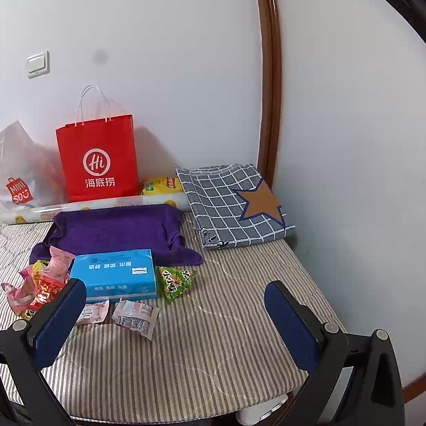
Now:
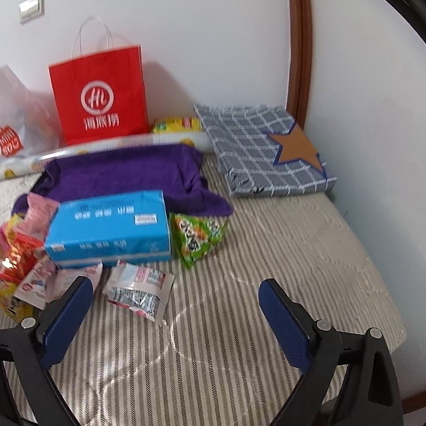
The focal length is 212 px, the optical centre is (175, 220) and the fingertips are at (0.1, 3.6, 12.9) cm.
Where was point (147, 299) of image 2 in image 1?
[141, 323]
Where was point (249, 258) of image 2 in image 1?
[213, 296]
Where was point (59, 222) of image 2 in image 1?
[76, 270]
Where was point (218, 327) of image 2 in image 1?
[189, 342]
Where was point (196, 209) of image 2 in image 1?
[175, 261]
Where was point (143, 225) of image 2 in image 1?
[137, 275]
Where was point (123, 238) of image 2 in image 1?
[124, 284]
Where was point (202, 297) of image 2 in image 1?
[178, 322]
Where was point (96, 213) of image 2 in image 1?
[104, 265]
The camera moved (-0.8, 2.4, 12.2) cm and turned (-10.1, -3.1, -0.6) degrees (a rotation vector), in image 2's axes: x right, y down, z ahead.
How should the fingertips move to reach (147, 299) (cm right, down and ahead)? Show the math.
In image 1: (141, 323)
Lens distortion: too large to triangulate
Estimated depth ≈ 20.9 cm
Right of the camera ≈ -2.9 cm
Down from the camera ≈ 8.2 cm
From the fingertips = (right, down, depth) − fingertips = (-2.9, 8.2, 20.9) − (0.1, 3.6, 12.9) = (-3.0, 4.6, 8.0) cm
Would closing now pinch that exact spot? no
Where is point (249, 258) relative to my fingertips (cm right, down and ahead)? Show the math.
In image 1: (213, 296)
Lens distortion: small
With the camera's turn undone = (213, 296) rotated by (10.1, 3.1, 0.6) degrees = (222, 257)
Shift in x = 222 − 249 = -27 px
Pixels from centre = 222 − 175 = 47 px
Depth = (focal length × move right − pixels from centre × move ahead) ÷ shift = (212 × (-0.8) − 47 × 12.2) ÷ (-27) = (-169.6 − 573.4) ÷ (-27) = -743 ÷ (-27) = 27.5 cm
Right of the camera ≈ 10.1 cm
Down from the camera ≈ 5.1 cm
From the fingertips = (right, down, depth) − fingertips = (10.1, 5.1, 27.5) − (0.1, 3.6, 12.9) = (10.0, 1.5, 14.6) cm
Would closing now pinch that exact spot? no
